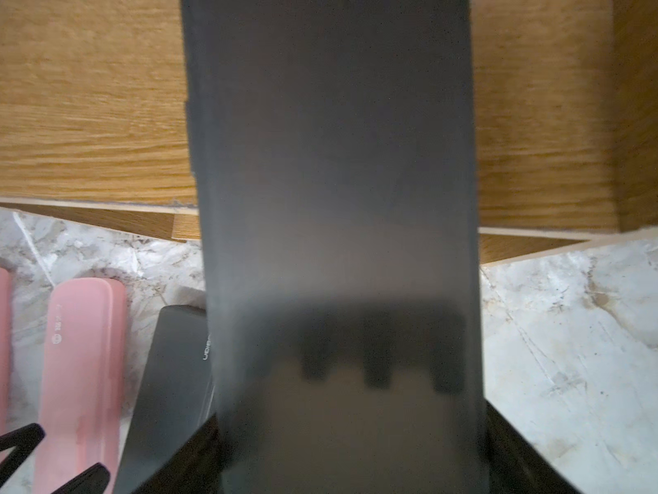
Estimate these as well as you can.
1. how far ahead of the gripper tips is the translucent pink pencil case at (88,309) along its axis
0.163 m.
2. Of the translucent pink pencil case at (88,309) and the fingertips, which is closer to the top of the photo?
The translucent pink pencil case at (88,309).
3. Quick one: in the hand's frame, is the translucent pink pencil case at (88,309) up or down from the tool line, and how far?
Down by 0.094 m.
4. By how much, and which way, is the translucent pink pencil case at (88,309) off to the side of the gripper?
Left by 0.281 m.
